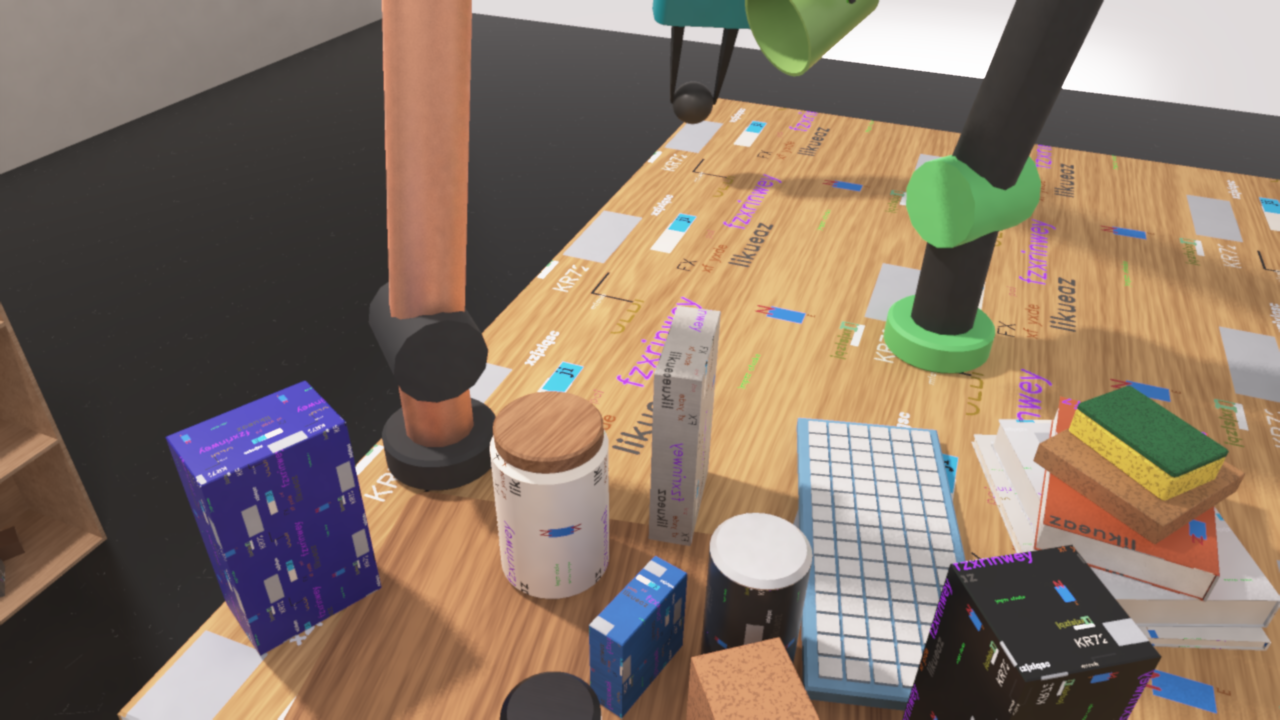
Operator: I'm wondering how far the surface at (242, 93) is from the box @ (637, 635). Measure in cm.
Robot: 434.1
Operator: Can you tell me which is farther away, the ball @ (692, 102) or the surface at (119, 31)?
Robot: surface at (119, 31)
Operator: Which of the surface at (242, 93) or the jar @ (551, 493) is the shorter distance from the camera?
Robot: jar @ (551, 493)
